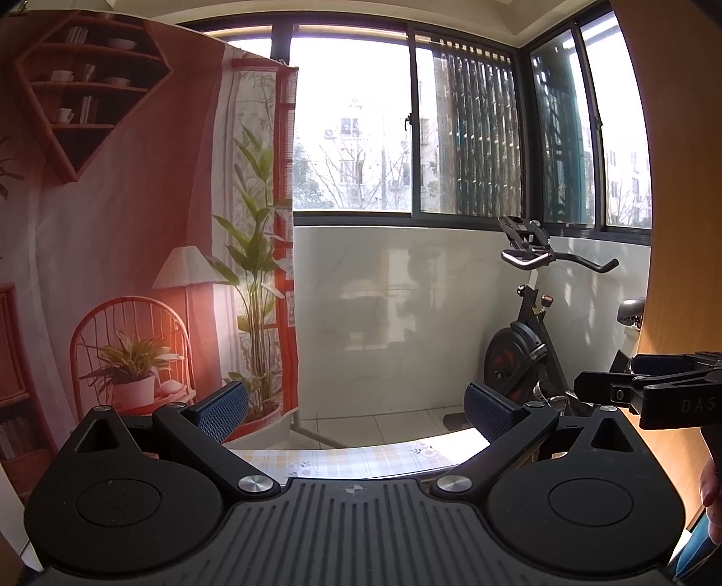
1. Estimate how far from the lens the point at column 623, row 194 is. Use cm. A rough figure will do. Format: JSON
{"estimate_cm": 111}
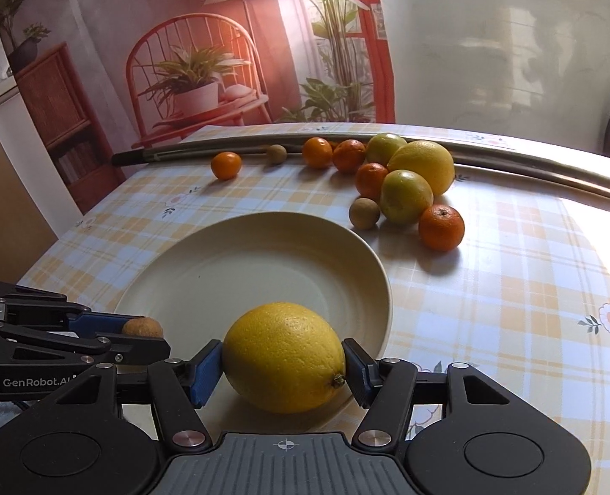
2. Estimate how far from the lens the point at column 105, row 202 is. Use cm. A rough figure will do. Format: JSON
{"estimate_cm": 46}
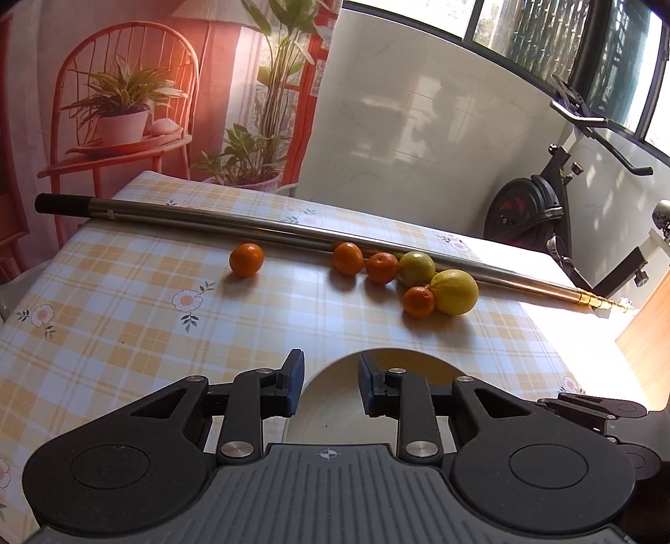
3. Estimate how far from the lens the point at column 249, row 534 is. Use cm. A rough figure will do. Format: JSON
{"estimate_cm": 4}
